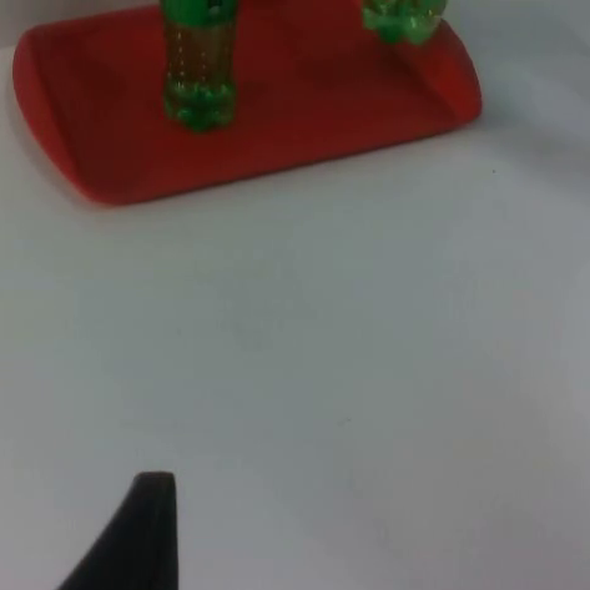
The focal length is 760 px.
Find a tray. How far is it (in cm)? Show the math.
Position in the image: (293, 137)
Edges: (28, 124), (464, 47)
Size in the image = √((464 − 28)² + (124 − 47)²) = 443 px
Real size ≈ 38.5 cm
Distance from the camera = focal length × real size ÷ size in the image = 760 × 38.5 ÷ 443 = 66.0 cm
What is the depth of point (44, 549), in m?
0.410
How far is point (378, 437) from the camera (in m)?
0.456
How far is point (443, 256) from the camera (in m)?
0.553
